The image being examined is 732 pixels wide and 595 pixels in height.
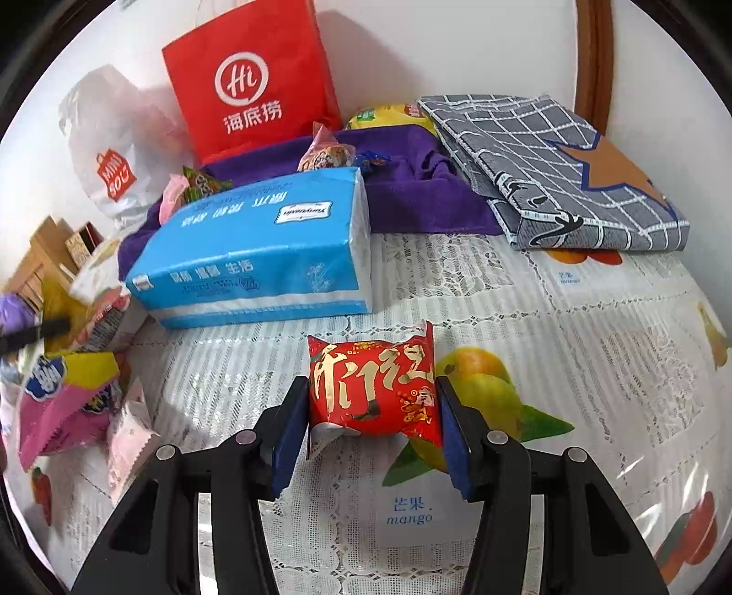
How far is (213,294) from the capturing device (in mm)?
139

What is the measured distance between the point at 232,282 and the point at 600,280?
236 millimetres

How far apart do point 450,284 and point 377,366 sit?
0.288ft

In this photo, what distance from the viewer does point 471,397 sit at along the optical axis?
119 mm

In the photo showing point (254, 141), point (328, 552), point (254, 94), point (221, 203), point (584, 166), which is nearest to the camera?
point (328, 552)

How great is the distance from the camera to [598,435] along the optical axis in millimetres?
91

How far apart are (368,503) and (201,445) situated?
0.089m

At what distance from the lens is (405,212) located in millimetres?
193

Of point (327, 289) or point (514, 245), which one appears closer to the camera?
point (327, 289)

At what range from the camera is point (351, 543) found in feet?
0.264

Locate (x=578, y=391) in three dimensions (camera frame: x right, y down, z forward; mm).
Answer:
(103, 40, 109)

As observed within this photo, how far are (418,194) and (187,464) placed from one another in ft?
0.648

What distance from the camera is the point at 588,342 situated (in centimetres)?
12.5

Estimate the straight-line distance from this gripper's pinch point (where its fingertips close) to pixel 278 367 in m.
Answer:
0.053

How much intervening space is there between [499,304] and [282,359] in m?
0.125

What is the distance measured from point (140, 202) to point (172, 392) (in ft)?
1.392

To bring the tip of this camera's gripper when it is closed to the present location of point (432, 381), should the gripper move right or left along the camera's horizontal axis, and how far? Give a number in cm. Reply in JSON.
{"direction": "right", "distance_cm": 2.2}

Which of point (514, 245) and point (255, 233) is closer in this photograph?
point (255, 233)

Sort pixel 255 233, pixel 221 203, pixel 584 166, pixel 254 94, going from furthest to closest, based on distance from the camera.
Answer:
pixel 254 94, pixel 584 166, pixel 221 203, pixel 255 233

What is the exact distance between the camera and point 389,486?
95 millimetres

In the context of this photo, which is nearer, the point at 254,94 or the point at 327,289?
the point at 327,289

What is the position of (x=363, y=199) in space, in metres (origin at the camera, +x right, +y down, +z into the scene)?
(-0.005, -0.068, 0.163)

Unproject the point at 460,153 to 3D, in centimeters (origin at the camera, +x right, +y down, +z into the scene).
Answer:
(9.8, -17.6, 26.8)

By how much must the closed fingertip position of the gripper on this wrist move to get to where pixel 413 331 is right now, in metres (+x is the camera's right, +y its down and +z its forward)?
(0.021, -0.026, 0.018)

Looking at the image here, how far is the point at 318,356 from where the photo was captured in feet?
0.354

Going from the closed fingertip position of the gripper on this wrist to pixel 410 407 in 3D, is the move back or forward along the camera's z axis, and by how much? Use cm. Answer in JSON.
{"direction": "back", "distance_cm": 3.4}

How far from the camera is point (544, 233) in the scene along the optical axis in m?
0.154
